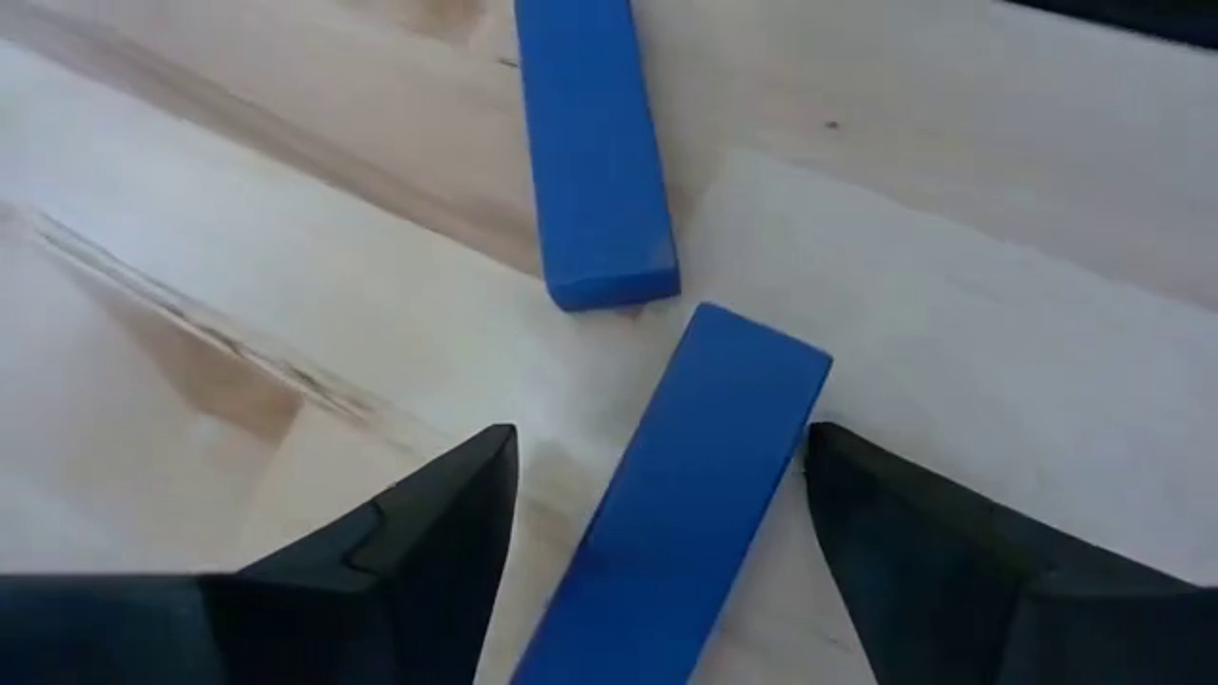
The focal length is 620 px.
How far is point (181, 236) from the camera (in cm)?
13.4
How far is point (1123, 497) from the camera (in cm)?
9.4
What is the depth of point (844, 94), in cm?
11.7
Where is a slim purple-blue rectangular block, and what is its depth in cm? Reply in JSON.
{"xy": [640, 596], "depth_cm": 8.7}
